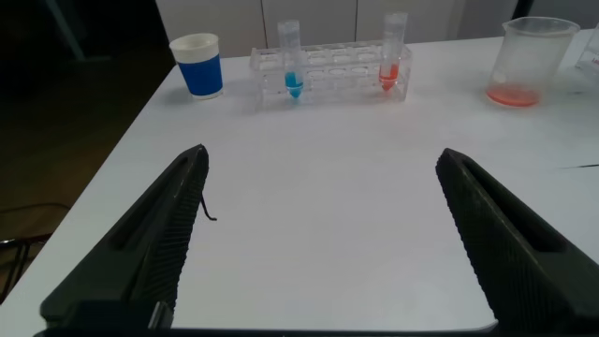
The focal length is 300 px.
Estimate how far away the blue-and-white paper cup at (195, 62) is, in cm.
51.0
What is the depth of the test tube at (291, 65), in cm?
42.7
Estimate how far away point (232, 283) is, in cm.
26.5
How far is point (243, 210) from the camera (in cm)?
32.7
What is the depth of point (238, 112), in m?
0.483
